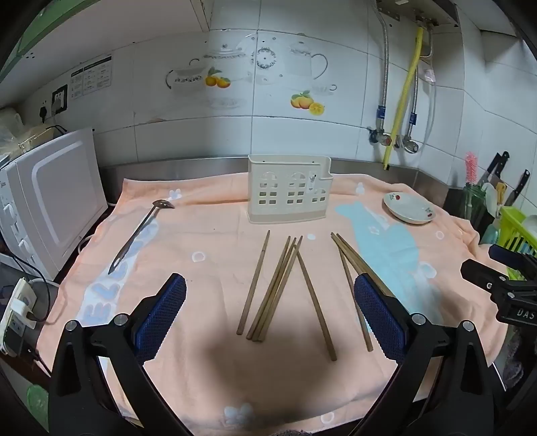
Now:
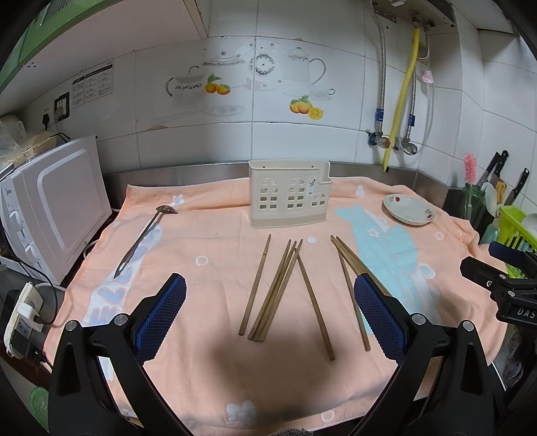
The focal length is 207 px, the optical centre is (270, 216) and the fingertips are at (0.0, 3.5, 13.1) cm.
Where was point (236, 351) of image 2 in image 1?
[233, 351]
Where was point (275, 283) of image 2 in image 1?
[274, 280]
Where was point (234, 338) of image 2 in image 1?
[232, 338]
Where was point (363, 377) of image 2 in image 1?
[365, 377]
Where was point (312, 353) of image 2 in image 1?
[313, 354]
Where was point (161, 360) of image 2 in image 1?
[157, 359]
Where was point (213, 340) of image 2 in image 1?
[210, 339]
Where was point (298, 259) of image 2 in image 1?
[298, 256]
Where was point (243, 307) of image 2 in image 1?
[241, 305]
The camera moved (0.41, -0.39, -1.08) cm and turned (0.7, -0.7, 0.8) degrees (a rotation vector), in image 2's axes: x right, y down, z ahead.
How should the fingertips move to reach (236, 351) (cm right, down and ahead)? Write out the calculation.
In image 1: (233, 351)
Lens distortion: too large to triangulate
Depth ≈ 22.3 cm
Right of the camera ≈ -4.4 cm
Down from the camera ≈ 17.3 cm
Offset = (right, down, depth) − fingertips = (-4.4, 17.3, 22.3) − (0.0, 3.5, 13.1) = (-4.4, 13.8, 9.2) cm
Between the fingers? no
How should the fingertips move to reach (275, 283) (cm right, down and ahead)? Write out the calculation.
In image 1: (274, 280)
Lens distortion: small
With the camera's turn undone = (274, 280) rotated by (-0.7, 0.7, -0.8) degrees = (277, 283)
Shift in x = 277 − 275 = 2 px, too small to triangulate
Depth ≈ 33.1 cm
Right of the camera ≈ 0.7 cm
Down from the camera ≈ 11.0 cm
Offset = (right, down, depth) − fingertips = (0.7, 11.0, 33.1) − (0.0, 3.5, 13.1) = (0.7, 7.5, 20.0) cm
Between the fingers? no
